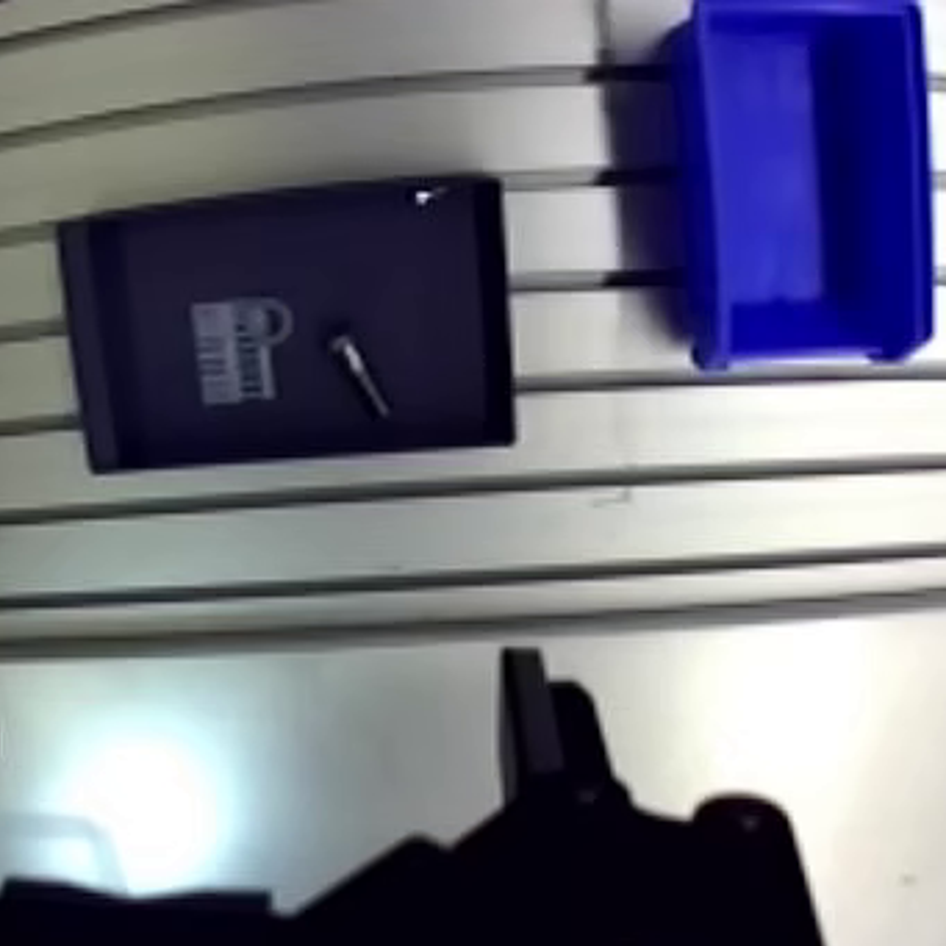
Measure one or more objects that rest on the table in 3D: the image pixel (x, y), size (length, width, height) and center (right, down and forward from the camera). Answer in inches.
1. black tray: [359, 317]; [8.1, 5.1, 1.1]; [-3.4, -2.7, 19.6] in

